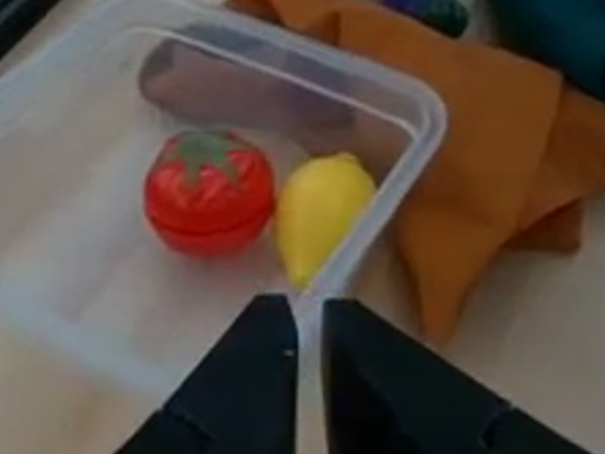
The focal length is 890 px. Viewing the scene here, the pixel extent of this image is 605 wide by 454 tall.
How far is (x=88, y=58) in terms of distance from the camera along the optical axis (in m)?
0.394

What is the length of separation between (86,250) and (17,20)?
0.168 metres

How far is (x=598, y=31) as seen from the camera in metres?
0.410

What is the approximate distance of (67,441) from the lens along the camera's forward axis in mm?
327

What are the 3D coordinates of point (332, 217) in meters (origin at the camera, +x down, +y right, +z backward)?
(-0.004, 0.011, -0.348)

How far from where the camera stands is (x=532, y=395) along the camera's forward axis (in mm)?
344

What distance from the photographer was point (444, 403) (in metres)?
0.078

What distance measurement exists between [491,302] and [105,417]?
16.1 cm

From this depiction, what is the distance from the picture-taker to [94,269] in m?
0.380

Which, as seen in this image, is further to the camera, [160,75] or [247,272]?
[160,75]

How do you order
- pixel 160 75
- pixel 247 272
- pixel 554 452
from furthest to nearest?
pixel 160 75 > pixel 247 272 > pixel 554 452

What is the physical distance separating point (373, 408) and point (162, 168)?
27.9cm

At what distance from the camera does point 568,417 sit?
1.109 ft

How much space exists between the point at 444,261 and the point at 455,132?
0.052m

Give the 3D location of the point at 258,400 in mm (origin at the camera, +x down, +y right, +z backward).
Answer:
(15, -4, -77)

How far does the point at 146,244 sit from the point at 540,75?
0.190m

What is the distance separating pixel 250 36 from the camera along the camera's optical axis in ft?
1.251

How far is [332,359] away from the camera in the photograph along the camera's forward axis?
10.0cm

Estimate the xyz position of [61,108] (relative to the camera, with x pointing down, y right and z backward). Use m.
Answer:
(-0.061, -0.124, -0.445)

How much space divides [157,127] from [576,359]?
0.723 ft

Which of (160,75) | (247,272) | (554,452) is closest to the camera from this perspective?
(554,452)
